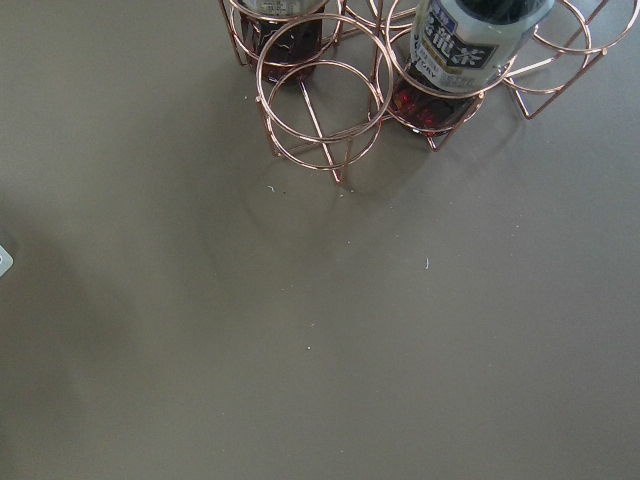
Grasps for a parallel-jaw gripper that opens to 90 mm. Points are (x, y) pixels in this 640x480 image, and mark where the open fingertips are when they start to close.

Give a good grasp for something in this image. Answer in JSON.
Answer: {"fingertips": [[568, 57], [594, 83]]}

